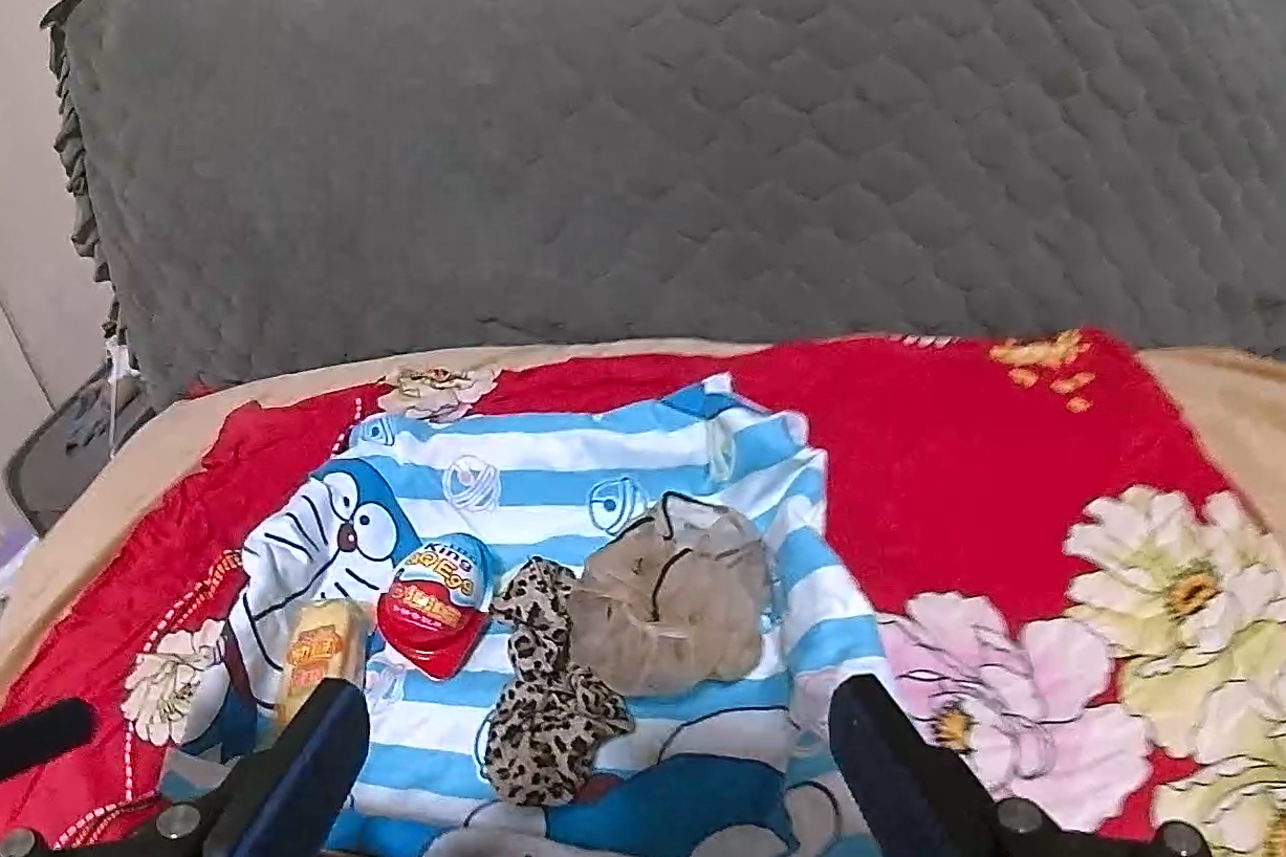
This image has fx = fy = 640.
camera to the snack @ 431,615 distance pls
Answer in meters. Roughly is fine. 0.29
Is the width of the snack @ 431,615 above 0.03m? True or false? true
